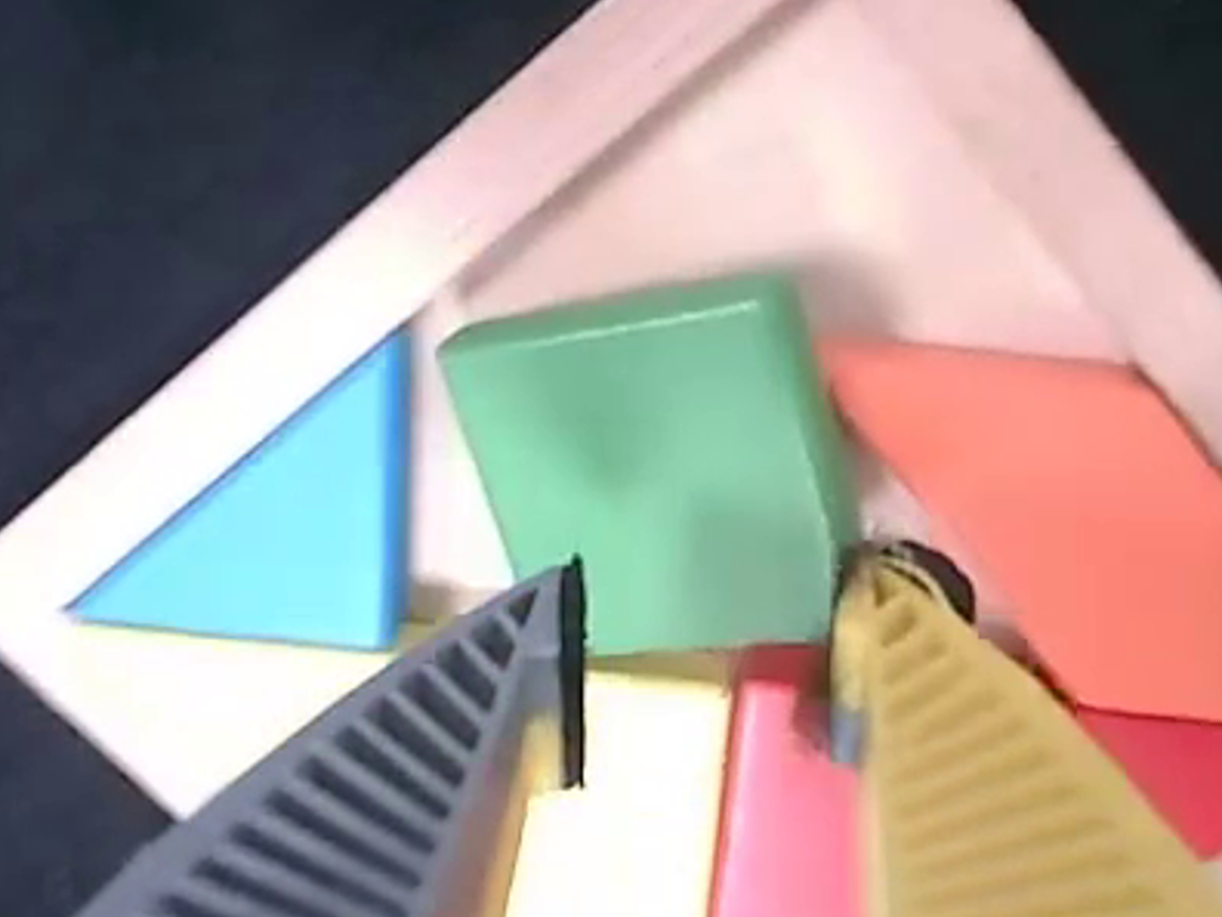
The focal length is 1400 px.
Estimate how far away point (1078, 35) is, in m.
0.12
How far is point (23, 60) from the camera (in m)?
0.13
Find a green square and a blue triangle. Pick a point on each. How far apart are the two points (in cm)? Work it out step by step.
Green square: at (652, 430), depth ≈ 13.1 cm
Blue triangle: at (288, 554), depth ≈ 14.0 cm
Offset across the image ≈ 3.8 cm
Depth offset = 14.0 - 13.1 = 0.9 cm
Total distance = √(offset across the image² + depth offset²) = √(3.8² + 0.9²) = 3.9 cm
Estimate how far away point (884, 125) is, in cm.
12.6
